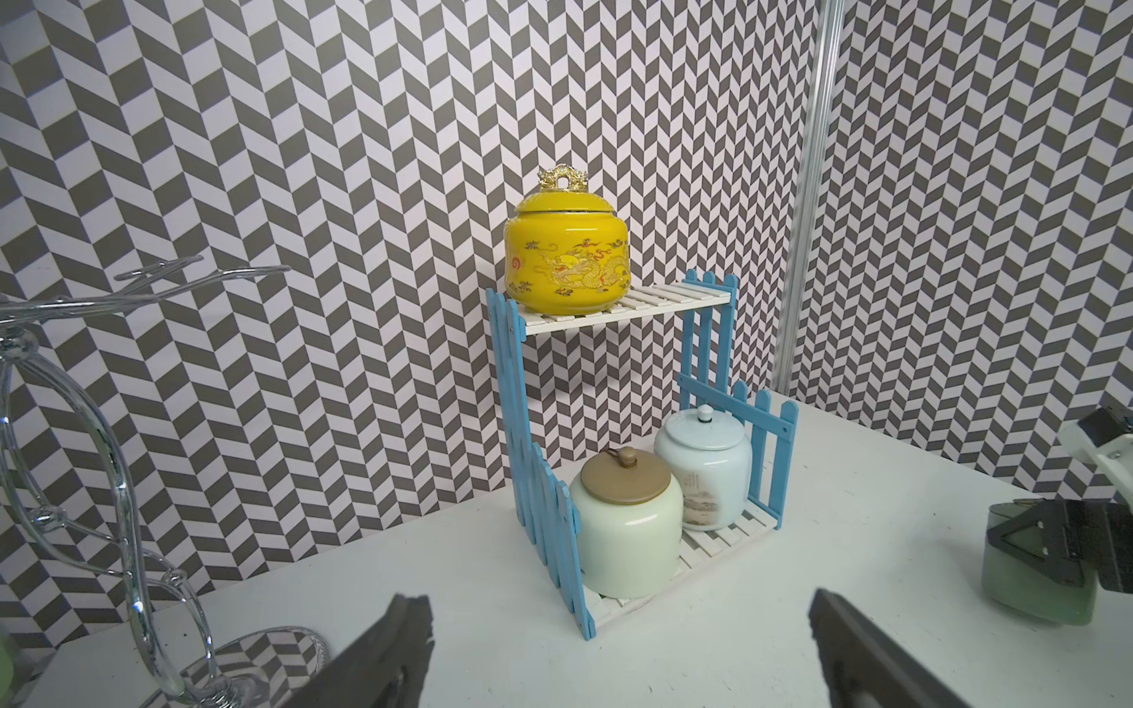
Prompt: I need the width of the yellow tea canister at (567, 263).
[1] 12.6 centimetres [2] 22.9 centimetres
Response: 1

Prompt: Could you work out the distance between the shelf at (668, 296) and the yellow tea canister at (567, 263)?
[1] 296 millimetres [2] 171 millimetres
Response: 2

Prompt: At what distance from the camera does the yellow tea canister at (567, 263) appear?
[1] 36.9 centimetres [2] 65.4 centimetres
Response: 1

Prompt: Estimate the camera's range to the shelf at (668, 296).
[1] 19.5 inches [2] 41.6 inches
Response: 1

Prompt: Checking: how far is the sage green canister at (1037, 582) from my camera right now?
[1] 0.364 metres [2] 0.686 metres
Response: 1

